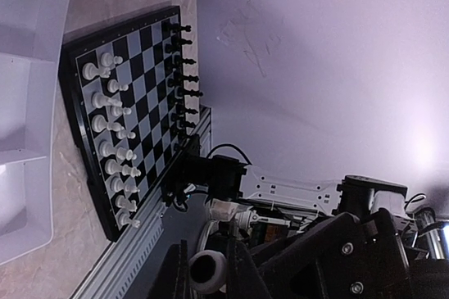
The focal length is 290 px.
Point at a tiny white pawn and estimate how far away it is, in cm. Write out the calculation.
Position in the image: (122, 201)
Edges: (115, 199), (137, 208)
Apparent size = sqrt((137 - 115)^2 + (208 - 199)^2) = 24 px
True size: about 3.1 cm
Depth = focal length * true size / apparent size = 290 * 3.1 / 24 = 37.5 cm
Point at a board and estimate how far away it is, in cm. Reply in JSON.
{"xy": [140, 39], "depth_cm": 37.9}
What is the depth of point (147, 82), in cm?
41.8
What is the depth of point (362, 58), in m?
0.594
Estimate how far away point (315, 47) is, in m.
0.624
